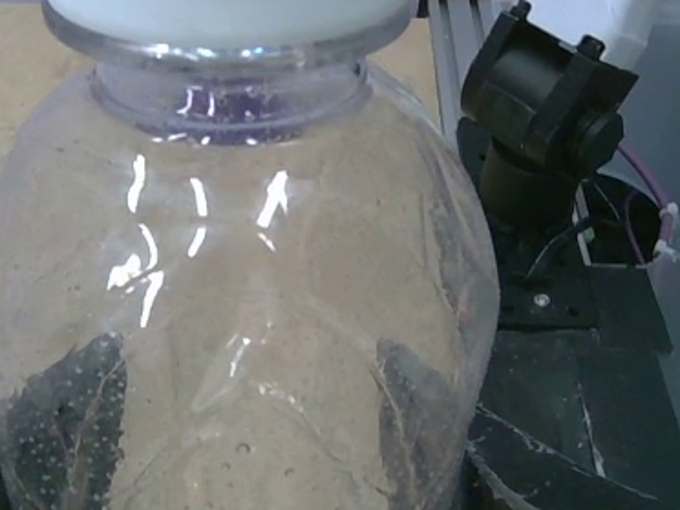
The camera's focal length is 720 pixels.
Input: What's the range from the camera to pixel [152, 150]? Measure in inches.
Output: 2.5 inches
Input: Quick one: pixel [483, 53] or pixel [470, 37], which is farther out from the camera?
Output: Pixel [470, 37]
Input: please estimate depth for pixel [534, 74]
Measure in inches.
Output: 15.6 inches
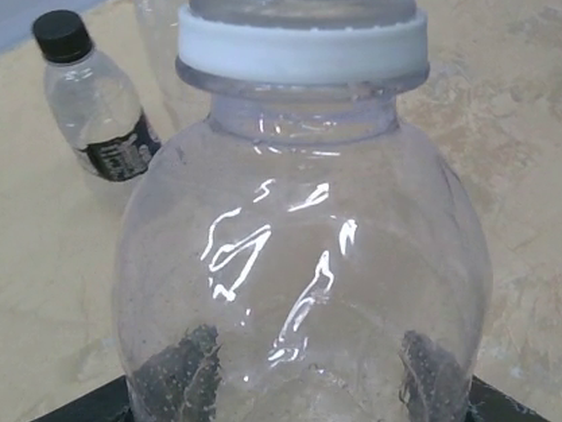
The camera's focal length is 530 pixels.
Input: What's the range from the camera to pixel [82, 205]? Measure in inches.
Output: 17.8 inches
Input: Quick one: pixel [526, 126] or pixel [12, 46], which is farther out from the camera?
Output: Pixel [12, 46]
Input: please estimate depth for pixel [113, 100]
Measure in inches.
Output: 14.4 inches
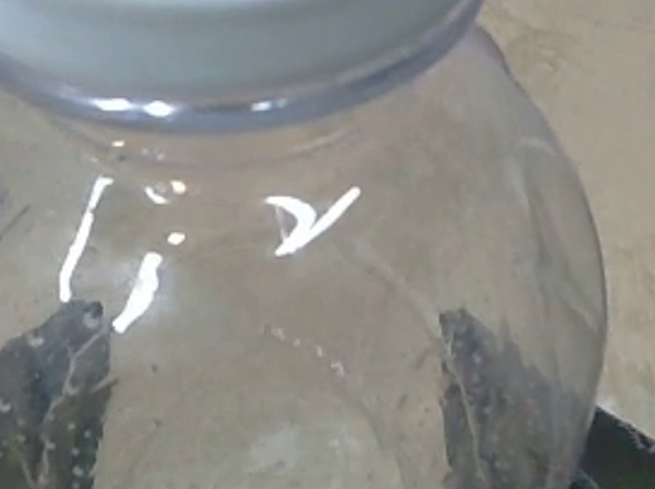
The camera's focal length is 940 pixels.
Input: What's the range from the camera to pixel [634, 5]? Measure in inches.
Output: 20.7 inches
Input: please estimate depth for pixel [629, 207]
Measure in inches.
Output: 18.1 inches
